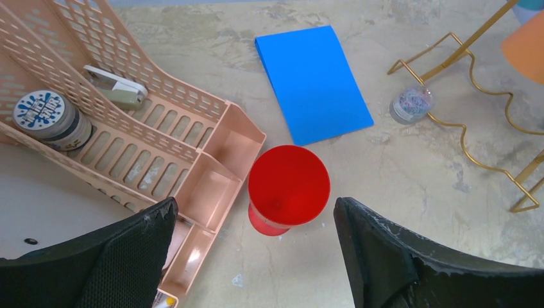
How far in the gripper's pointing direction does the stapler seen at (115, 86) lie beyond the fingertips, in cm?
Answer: ~28.8 centimetres
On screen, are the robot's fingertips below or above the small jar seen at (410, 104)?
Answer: Below
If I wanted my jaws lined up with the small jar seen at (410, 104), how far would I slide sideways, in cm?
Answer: Right by 24.6 centimetres
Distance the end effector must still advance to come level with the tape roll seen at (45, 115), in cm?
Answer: ~19.6 centimetres
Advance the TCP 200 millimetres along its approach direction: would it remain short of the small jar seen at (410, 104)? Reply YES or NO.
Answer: YES
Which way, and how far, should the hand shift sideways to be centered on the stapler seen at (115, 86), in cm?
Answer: Left by 24.3 centimetres
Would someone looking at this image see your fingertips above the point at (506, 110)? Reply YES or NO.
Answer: NO
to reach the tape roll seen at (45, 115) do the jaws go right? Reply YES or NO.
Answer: NO
